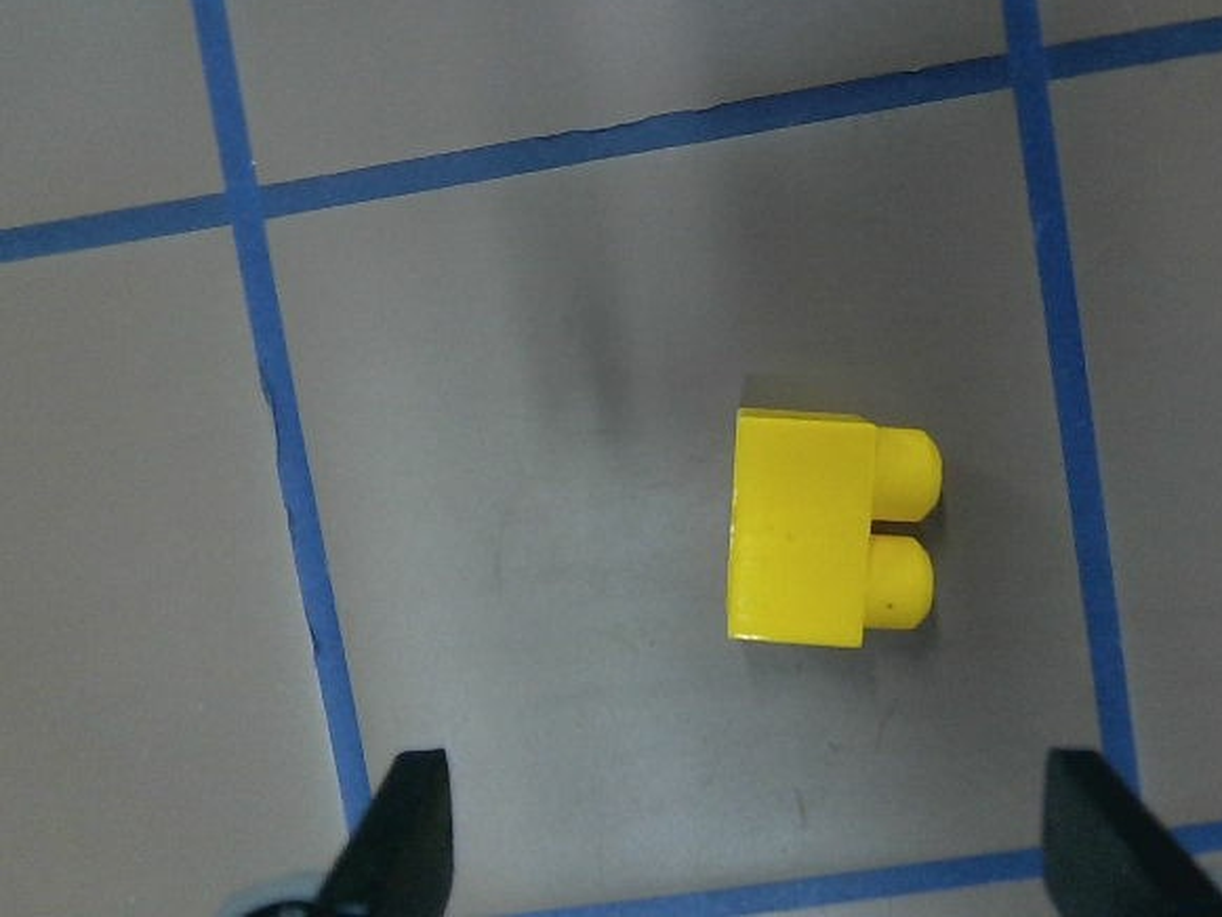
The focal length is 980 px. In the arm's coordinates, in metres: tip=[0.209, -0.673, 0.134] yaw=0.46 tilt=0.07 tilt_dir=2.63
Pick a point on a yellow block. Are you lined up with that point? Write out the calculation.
Yellow block: at (821, 476)
Spot straight below the gripper: (743, 603)
Gap right in the image ≈ 0.022 m
Gap up in the image ≈ 0.035 m
Image right, in the arm's axes = (cos(yaw), sin(yaw)) = (cos(0.46), sin(0.46)) = (0.896, 0.444)
Image up, in the arm's axes = (-sin(yaw), cos(yaw)) = (-0.444, 0.896)
Move = gap right × image right + gap up × image up = 0.022 × (0.896, 0.444) + 0.035 × (-0.444, 0.896) = (0.004, 0.041) m
Target = tip + move = (0.209, -0.673) + (0.004, 0.041) = (0.213, -0.632) m
Length of the move = √(0.004² + 0.041²) = 0.041 m
Lined up (within 0.02 m)? 0.041 ≥ 0.02, so no
